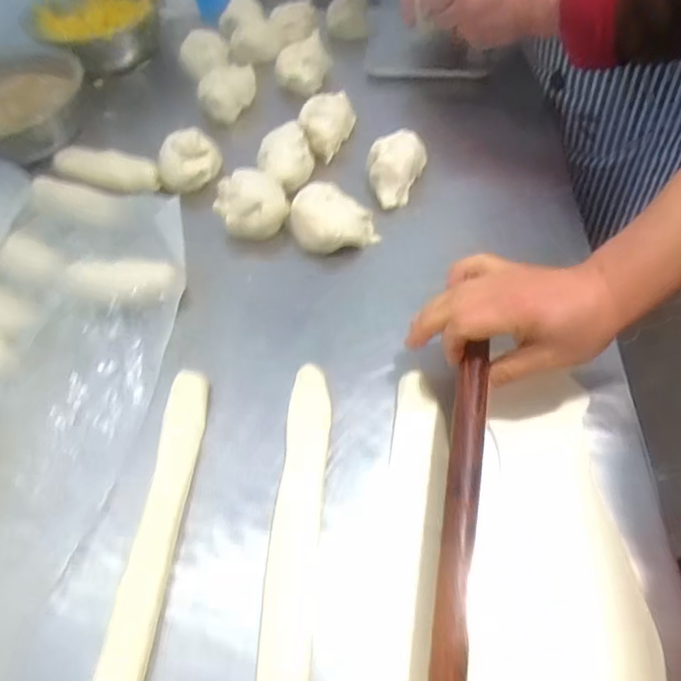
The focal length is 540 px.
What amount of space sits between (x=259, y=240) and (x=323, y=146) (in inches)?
5.95

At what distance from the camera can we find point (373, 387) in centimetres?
47.1

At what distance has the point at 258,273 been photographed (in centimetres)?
56.0

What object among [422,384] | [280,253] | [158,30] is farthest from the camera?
[158,30]

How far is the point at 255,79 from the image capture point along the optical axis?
0.698m

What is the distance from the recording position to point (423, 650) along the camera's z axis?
1.151 ft

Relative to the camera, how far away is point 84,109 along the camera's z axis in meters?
0.756

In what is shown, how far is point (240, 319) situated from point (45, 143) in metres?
0.339

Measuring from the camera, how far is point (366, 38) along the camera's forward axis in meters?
0.800

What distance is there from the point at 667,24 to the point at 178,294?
0.544 meters

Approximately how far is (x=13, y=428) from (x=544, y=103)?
2.416 feet

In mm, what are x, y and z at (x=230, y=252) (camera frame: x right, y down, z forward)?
(-118, -94, 572)

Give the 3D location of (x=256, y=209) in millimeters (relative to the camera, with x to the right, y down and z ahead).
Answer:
(-87, -135, 551)

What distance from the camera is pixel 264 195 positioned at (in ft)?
1.824

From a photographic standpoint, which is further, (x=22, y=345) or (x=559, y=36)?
(x=559, y=36)

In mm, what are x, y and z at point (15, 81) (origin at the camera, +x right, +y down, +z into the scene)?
(-421, -335, 694)

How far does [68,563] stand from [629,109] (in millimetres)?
754

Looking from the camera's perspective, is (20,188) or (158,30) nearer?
(20,188)

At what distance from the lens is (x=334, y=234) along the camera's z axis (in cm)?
54.5

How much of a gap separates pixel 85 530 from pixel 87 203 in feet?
1.121

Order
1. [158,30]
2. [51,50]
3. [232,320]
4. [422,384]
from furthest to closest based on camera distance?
[158,30] → [51,50] → [232,320] → [422,384]

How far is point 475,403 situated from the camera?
0.386 meters

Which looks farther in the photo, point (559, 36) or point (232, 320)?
point (559, 36)
